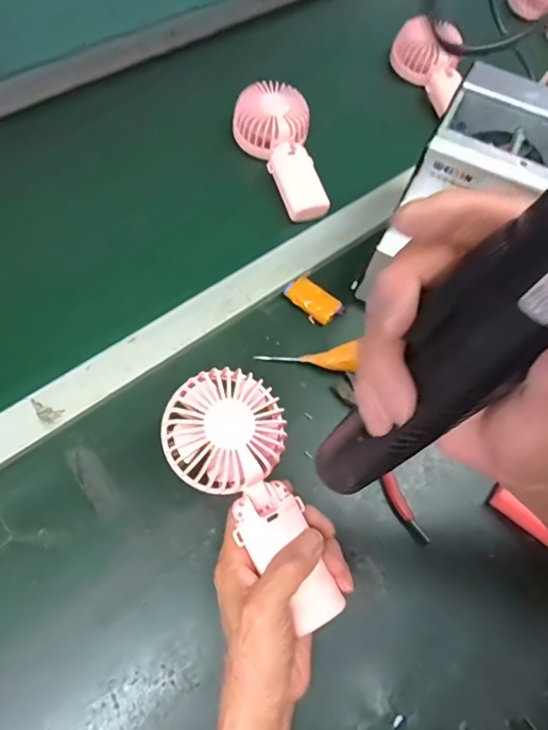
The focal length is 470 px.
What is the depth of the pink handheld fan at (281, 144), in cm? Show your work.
Edges: (263, 80), (295, 223)
Actual size ≈ 17.1 cm
Apparent size = √((295 - 263)² + (223 - 80)²) = 147 px
Distance from the camera = focal length · actual size / apparent size = 470 · 17.1 / 147 = 54.7 cm
